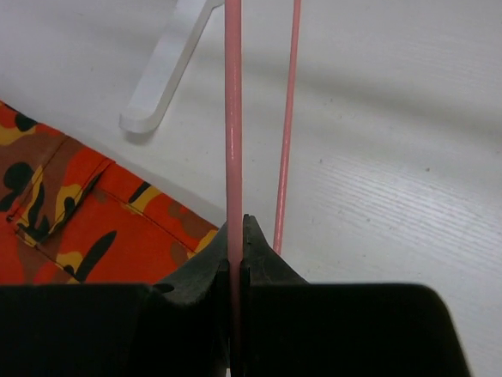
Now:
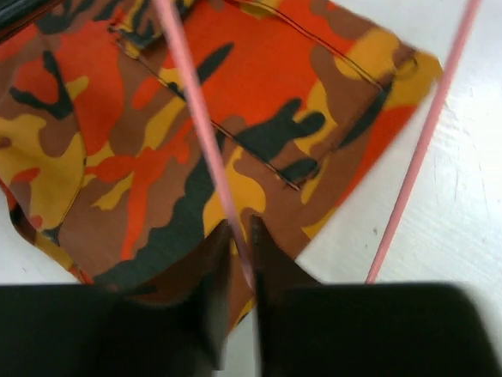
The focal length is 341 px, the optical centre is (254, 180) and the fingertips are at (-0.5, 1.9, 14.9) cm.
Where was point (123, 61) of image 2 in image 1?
[22, 249]
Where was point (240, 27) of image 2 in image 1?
[121, 218]
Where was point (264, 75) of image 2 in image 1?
[140, 263]
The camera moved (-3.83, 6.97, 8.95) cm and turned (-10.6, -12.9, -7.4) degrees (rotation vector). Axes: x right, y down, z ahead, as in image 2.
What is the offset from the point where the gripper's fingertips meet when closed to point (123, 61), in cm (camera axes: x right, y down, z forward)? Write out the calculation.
In image 1: (22, 249)
Lens distortion: small
Without the rotation = (22, 249) rotated by (10.6, 12.9, 7.4) degrees = (121, 159)
Parallax in y = 159 − 61 = 98 px
Pixels from centre = 159 − 180 = -21 px
Depth = (focal length × move down − pixels from centre × move ahead) ÷ parallax = (341 × 6.97 − (-21) × 8.95) ÷ 98 = (2376.77 − (-187.95)) ÷ 98 = 2564.72 ÷ 98 = 26.2 cm
Right of the camera = (x − centre x) × depth ÷ focal length = (123 − 254) × 26.2 ÷ 341 = -10.1 cm
Down from the camera = (y − centre y) × depth ÷ focal length = (61 − 180) × 26.2 ÷ 341 = -9.1 cm
Offset = (right, down, depth) − fingertips = (-10.1, -9.1, 26.2) − (-0.5, 1.9, 14.9) = (-9.6, -11.0, 11.3) cm
Would the fingertips close on that exact spot? no
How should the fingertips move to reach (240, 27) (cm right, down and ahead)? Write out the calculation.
In image 1: (121, 218)
Lens distortion: small
Without the rotation = (121, 218) rotated by (10.6, 12.9, 7.4) degrees = (204, 143)
Parallax in y = 143 − 27 = 116 px
Pixels from centre = 143 − 180 = -37 px
Depth = (focal length × move down − pixels from centre × move ahead) ÷ parallax = (341 × 6.97 − (-37) × 8.95) ÷ 116 = (2376.77 − (-331.15)) ÷ 116 = 2707.92 ÷ 116 = 23.3 cm
Right of the camera = (x − centre x) × depth ÷ focal length = (240 − 254) × 23.3 ÷ 341 = -1.0 cm
Down from the camera = (y − centre y) × depth ÷ focal length = (27 − 180) × 23.3 ÷ 341 = -10.5 cm
Offset = (right, down, depth) − fingertips = (-1.0, -10.5, 23.3) − (-0.5, 1.9, 14.9) = (-0.5, -12.4, 8.4) cm
Would the fingertips close on that exact spot? no
